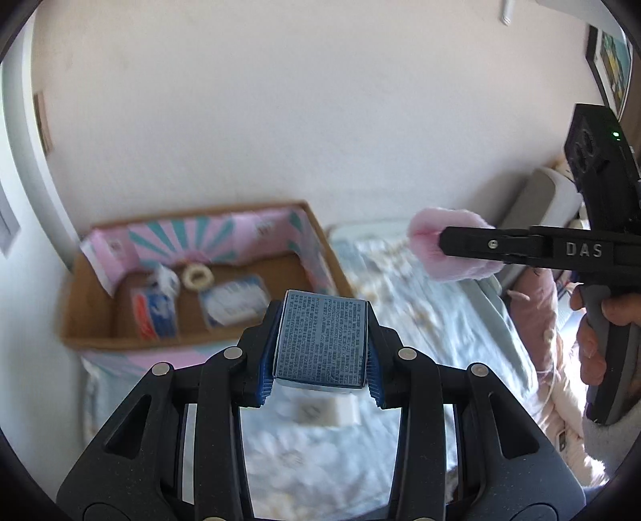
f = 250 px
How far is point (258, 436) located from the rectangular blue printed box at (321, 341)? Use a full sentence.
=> The 3D distance between point (258, 436) and the rectangular blue printed box at (321, 341) comes to 235mm.
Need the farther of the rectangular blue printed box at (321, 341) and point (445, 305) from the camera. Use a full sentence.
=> Looking at the rectangular blue printed box at (321, 341) and point (445, 305), the one further back is point (445, 305).
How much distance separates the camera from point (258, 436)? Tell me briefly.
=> Looking through the camera, point (258, 436) is about 238mm away.
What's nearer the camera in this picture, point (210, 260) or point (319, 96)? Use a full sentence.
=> Comparing point (210, 260) and point (319, 96), the smaller distance from the camera belongs to point (319, 96).
